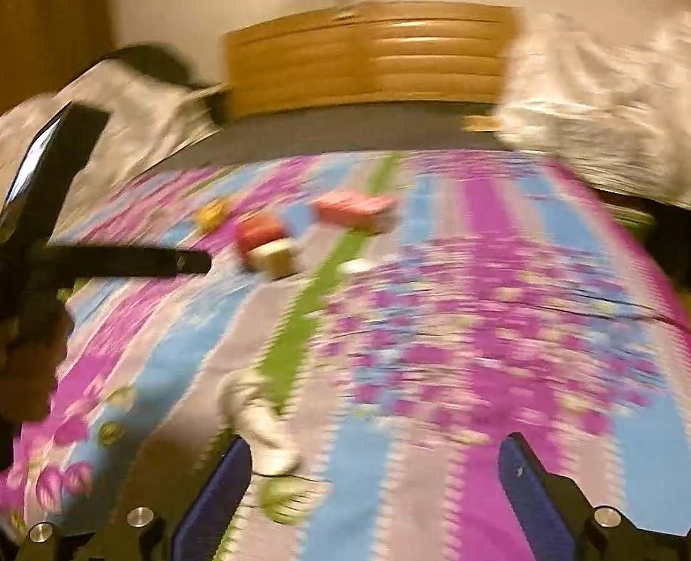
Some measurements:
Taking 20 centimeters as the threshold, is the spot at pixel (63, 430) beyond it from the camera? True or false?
True.

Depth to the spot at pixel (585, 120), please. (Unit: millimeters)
928 millimeters.

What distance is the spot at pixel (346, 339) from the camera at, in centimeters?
35 centimeters.

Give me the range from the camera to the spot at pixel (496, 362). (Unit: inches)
12 inches.

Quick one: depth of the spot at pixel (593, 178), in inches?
38 inches.

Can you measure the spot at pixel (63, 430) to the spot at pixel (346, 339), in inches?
12 inches.

